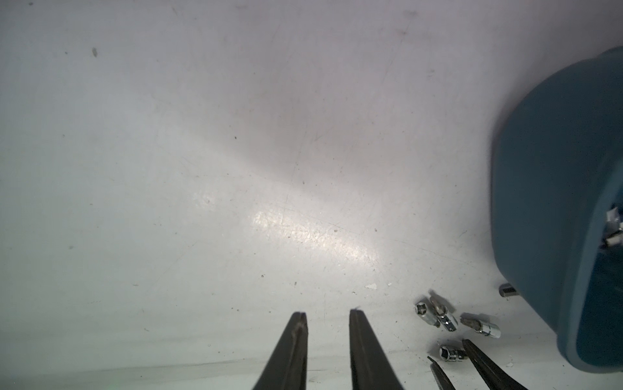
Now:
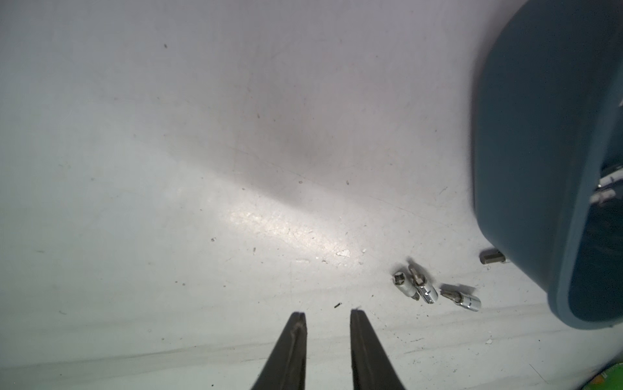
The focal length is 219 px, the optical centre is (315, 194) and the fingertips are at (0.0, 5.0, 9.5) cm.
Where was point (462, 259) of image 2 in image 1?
[481, 291]
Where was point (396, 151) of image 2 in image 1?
[419, 204]
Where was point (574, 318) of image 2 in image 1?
[580, 361]
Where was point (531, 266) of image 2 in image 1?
[542, 308]
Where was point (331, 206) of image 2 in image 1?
[360, 249]
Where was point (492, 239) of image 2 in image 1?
[507, 276]
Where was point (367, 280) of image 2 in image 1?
[392, 308]
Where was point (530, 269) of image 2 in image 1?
[541, 310]
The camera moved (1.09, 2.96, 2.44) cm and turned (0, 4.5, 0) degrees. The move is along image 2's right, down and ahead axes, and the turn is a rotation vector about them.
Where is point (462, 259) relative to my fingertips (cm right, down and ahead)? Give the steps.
In image 1: (481, 291)
Lens distortion: small, but non-square pixels can throw off triangulation
Depth by eye ≈ 17.3 cm
Right of the camera ≈ 11.6 cm
Down from the camera ≈ 4.9 cm
From the fingertips = (right, down, depth) - fingertips = (11.6, 4.9, 17.3) - (0.0, 5.0, 9.5) = (11.6, -0.1, 7.8) cm
Would closing now pinch that exact spot? no
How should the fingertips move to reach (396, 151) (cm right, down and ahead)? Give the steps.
In image 1: (419, 204)
Lens distortion: small
With the camera's turn undone = (419, 204) rotated by (0, -4.5, 0) degrees = (399, 204)
Shift in y = 204 - 151 = 53 px
Pixels from centre = 204 - 194 = 10 px
Depth = (focal length · move down - pixels from centre · move ahead) / shift = (219 · 2.96 - 10 · 2.44) / 53 = (648.24 - 24.4) / 53 = 623.84 / 53 = 11.8 cm
Right of the camera ≈ 4.3 cm
Down from the camera ≈ -2.1 cm
From the fingertips = (right, down, depth) - fingertips = (4.3, -2.1, 11.8) - (0.0, 5.0, 9.5) = (4.3, -7.1, 2.3) cm
Would closing now pinch that exact spot? no
